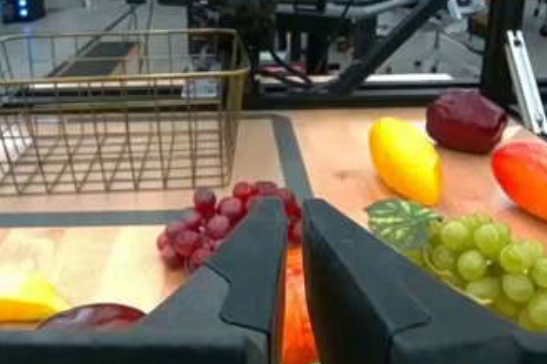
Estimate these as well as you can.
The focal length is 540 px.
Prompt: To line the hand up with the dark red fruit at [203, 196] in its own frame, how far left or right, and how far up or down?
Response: 3.8 centimetres to the left; 13.1 centimetres down

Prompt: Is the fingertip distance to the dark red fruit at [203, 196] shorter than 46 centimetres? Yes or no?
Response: yes

